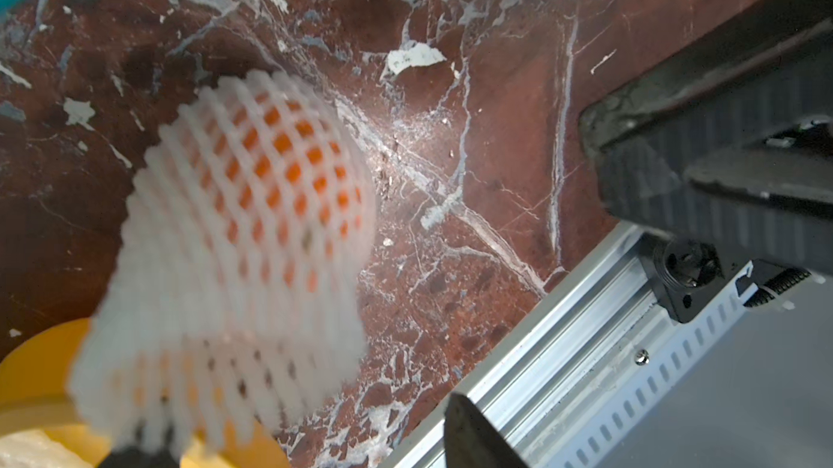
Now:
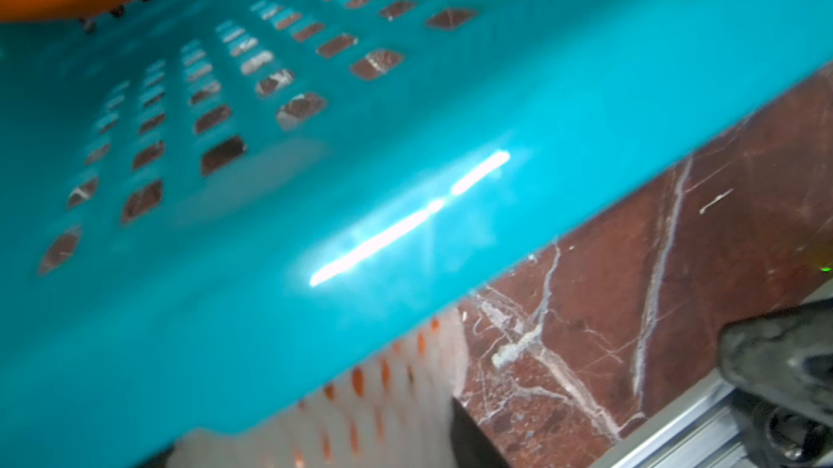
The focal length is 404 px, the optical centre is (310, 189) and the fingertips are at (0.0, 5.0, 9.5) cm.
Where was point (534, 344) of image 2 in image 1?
[457, 205]
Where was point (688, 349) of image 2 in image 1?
[595, 204]
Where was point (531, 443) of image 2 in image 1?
[466, 301]
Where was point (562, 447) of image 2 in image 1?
[495, 304]
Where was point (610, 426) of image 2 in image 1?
[536, 282]
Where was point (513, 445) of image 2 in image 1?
[450, 304]
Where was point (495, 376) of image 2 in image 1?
[425, 237]
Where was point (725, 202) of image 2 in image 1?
[611, 62]
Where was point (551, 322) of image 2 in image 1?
[470, 183]
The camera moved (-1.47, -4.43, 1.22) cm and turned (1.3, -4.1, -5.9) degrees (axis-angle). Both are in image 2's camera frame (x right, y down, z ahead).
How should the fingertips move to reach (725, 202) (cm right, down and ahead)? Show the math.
Same point in image 1: (611, 62)
Lens distortion: small, but non-square pixels can throw off triangulation
Estimated depth ≈ 18.0 cm
Right of the camera = (x - centre x) × depth / focal length = (725 - 310) × 18.0 / 404 = 18.5 cm
Down from the camera = (y - centre y) × depth / focal length = (202 - 189) × 18.0 / 404 = 0.6 cm
Offset = (right, down, depth) - fingertips = (18.5, 0.6, 18.0) - (0.0, 5.0, 9.5) = (18.5, -4.4, 8.5) cm
Between the fingers? no
